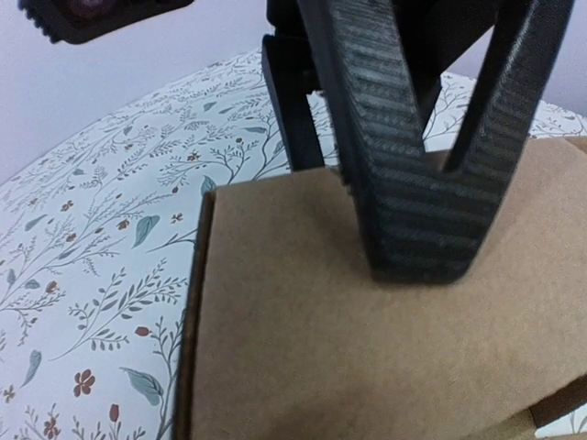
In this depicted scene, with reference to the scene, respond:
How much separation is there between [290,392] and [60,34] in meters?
0.115

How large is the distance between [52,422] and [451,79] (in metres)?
0.537

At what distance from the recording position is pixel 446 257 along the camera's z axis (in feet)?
0.129

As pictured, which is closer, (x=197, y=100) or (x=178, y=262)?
(x=178, y=262)

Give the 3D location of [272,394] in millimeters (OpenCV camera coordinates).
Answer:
(-2, 20, 31)

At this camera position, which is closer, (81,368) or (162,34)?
(81,368)

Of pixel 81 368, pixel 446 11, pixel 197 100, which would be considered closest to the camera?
pixel 446 11

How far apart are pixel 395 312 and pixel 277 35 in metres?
0.099

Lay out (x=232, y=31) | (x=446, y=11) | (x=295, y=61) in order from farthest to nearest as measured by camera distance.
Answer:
(x=232, y=31) > (x=295, y=61) > (x=446, y=11)

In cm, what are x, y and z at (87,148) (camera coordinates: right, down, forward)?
(-28.0, -9.3, 36.2)

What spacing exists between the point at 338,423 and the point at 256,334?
1.6 centimetres

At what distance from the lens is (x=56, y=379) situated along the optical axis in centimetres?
13.0

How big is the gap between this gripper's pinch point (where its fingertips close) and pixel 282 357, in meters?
0.068

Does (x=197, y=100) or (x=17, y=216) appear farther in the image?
(x=197, y=100)

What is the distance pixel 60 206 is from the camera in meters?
0.261

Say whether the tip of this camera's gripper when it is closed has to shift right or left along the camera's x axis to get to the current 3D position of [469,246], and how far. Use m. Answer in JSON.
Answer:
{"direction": "right", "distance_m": 0.025}

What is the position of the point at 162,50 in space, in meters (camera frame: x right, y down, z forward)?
(-0.230, -0.295, 0.476)

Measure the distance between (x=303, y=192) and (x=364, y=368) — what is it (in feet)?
0.122

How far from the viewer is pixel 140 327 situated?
0.508 feet

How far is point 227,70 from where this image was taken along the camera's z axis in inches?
20.19

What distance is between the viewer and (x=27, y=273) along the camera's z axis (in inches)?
7.75

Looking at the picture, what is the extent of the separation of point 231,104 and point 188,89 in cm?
14.0

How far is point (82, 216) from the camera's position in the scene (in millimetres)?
242

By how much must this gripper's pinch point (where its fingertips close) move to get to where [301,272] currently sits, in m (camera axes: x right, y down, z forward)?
(0.001, -0.044, -0.047)

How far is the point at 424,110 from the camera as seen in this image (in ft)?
0.313

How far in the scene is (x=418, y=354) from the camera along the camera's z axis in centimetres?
3.3

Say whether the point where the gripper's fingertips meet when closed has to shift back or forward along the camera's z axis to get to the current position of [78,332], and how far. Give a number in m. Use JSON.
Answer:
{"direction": "forward", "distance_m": 0.062}
